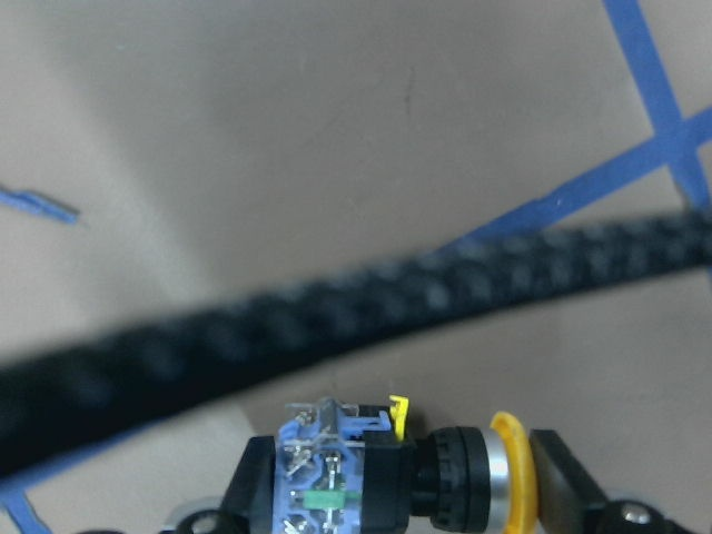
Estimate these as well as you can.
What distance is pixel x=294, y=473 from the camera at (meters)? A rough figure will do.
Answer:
That's 0.13m.
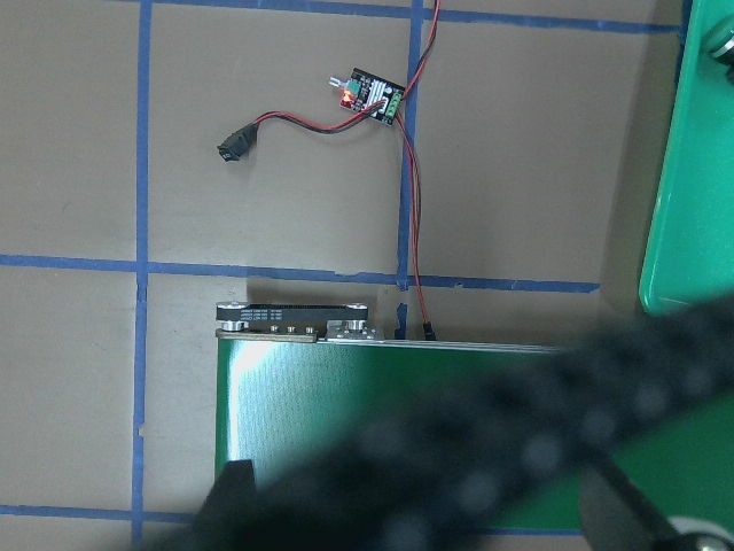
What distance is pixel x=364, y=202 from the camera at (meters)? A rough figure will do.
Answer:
That's 0.49m.
